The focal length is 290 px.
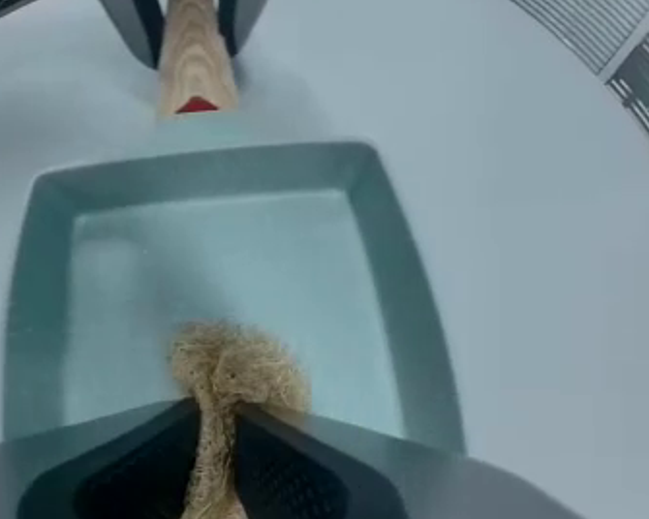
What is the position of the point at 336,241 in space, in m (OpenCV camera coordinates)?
(0.006, -0.009, 0.142)

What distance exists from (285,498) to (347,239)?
0.108 m

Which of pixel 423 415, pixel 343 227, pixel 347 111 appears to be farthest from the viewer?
pixel 347 111

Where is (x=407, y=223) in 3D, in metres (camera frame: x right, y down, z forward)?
(0.032, -0.014, 0.118)

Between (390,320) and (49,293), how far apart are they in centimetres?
14.8

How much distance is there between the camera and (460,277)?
155 millimetres

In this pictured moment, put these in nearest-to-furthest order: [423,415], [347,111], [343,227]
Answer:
[423,415] → [343,227] → [347,111]

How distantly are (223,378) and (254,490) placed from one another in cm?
4.2

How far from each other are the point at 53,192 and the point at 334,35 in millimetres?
241

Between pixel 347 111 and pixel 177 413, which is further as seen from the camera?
pixel 347 111

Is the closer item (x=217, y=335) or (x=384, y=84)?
(x=217, y=335)

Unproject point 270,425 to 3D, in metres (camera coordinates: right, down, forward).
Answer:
(-0.014, 0.050, 0.080)

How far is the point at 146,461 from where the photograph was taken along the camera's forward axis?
5.6 cm

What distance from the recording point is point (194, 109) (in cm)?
10.8

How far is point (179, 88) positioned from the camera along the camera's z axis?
107mm

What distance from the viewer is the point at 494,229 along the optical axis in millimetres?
175

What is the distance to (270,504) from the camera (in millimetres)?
72

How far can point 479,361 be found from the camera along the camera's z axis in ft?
0.460

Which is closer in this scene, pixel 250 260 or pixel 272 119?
pixel 250 260

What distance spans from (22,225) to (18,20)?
0.334 m

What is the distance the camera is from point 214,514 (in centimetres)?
7.9

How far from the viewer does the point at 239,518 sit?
8.5 centimetres

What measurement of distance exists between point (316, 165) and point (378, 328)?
7.7 cm
